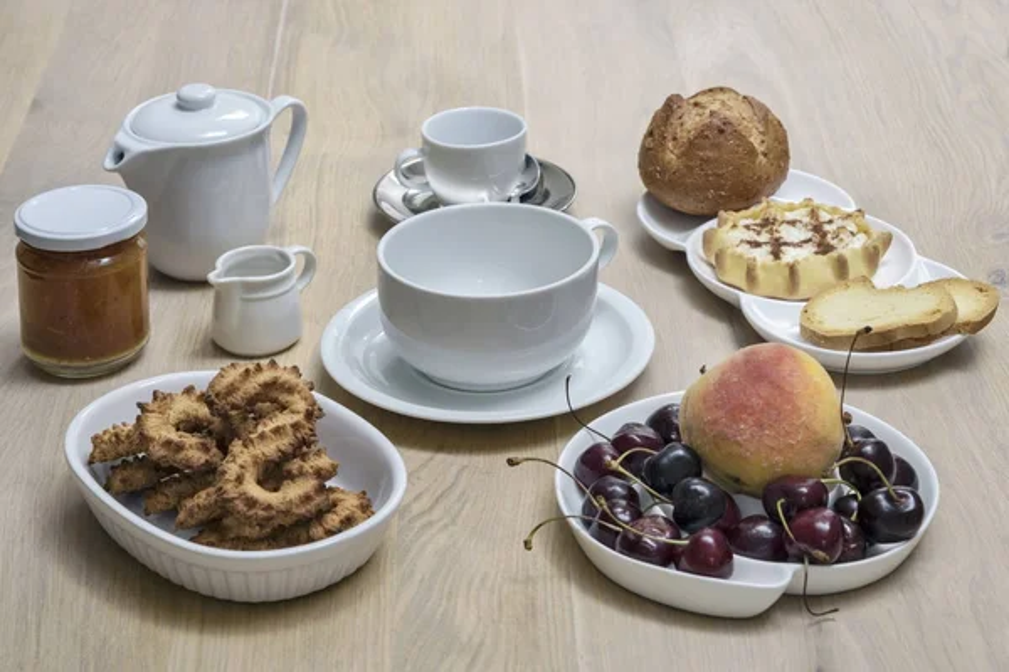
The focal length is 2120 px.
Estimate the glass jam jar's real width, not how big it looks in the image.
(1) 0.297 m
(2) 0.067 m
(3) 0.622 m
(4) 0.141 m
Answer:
2
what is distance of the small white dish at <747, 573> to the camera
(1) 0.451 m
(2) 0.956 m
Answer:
2
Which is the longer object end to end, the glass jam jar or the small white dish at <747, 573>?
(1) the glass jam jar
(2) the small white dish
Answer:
2
